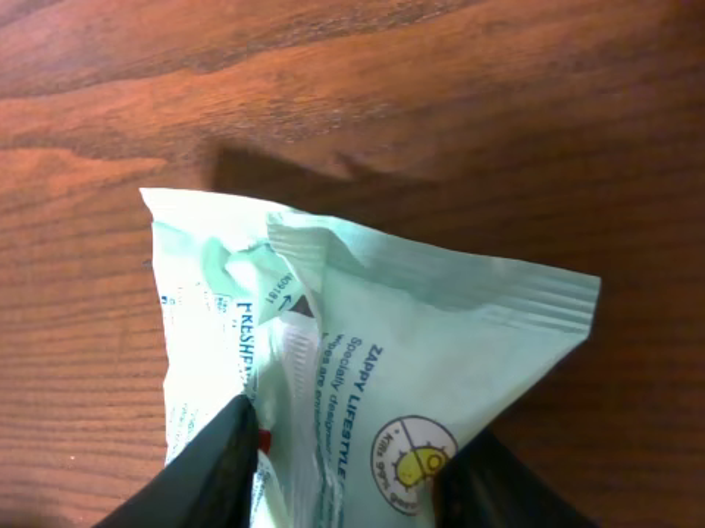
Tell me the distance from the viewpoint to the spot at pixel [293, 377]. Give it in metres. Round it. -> 0.09
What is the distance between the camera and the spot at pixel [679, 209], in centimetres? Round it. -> 8
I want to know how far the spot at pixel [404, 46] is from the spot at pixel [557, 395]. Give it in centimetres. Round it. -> 8
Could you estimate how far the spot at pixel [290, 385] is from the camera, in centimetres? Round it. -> 9
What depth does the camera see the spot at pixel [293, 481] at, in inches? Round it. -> 3
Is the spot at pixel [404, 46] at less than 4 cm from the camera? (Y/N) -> N
